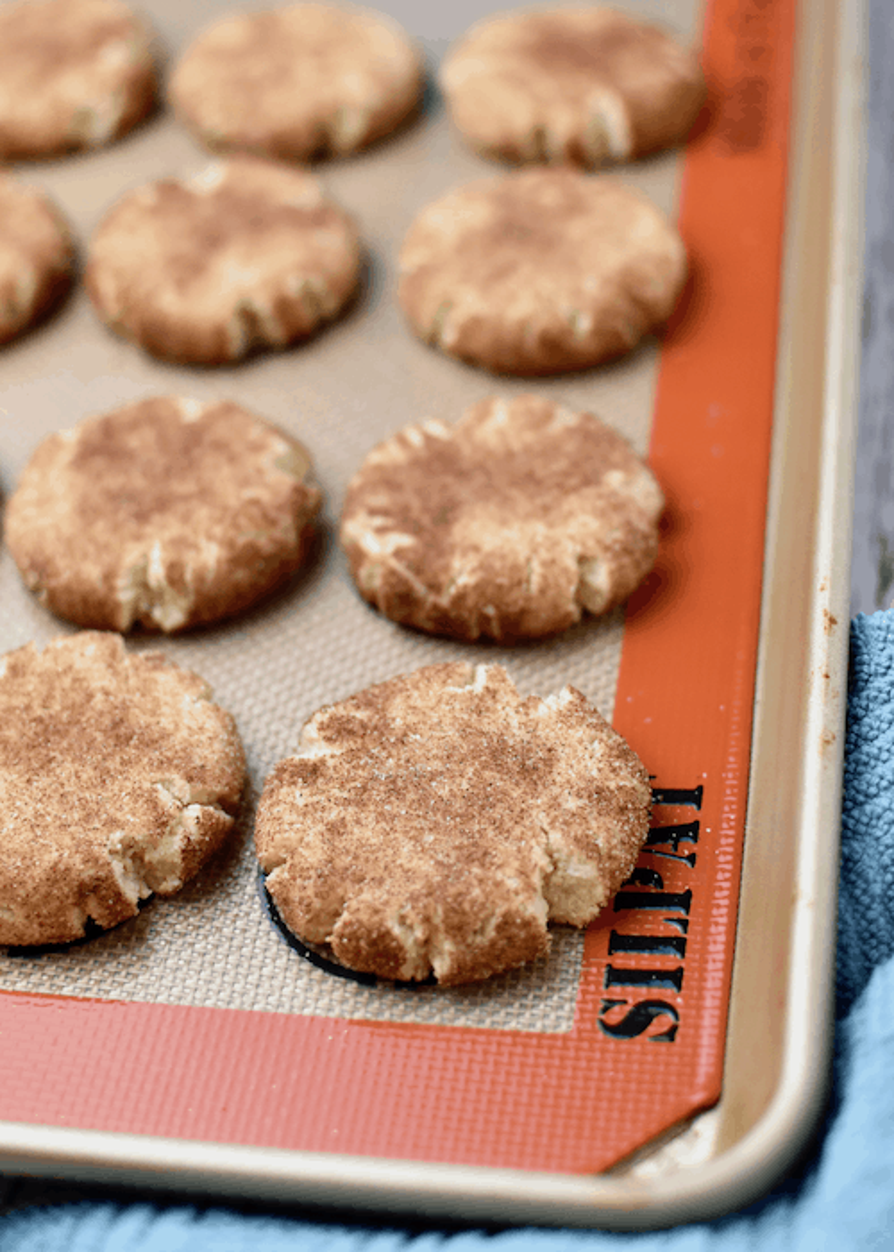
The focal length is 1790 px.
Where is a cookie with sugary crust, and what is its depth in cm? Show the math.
Position in the image: (449, 825)
Endpoints: (260, 861), (646, 786)
Size in pixels = √((646 − 260)² + (861 − 786)²) = 393 px
Real size ≈ 6.3 cm
Depth = focal length × real size / size in pixels = 1790 × 6.3 / 393 = 28.7 cm
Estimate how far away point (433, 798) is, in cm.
28.9
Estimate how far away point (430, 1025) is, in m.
0.279
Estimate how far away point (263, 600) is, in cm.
33.8
